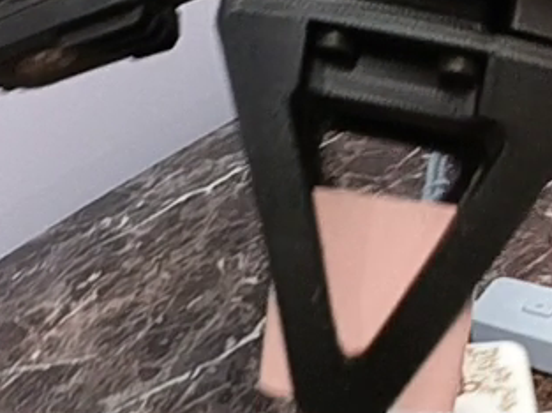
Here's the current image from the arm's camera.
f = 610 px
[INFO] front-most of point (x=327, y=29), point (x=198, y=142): point (x=327, y=29)
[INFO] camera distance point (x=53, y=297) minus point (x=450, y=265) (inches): 16.7
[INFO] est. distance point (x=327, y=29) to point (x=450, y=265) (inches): 1.8
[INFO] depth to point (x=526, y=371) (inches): 7.9
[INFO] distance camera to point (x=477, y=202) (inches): 3.8
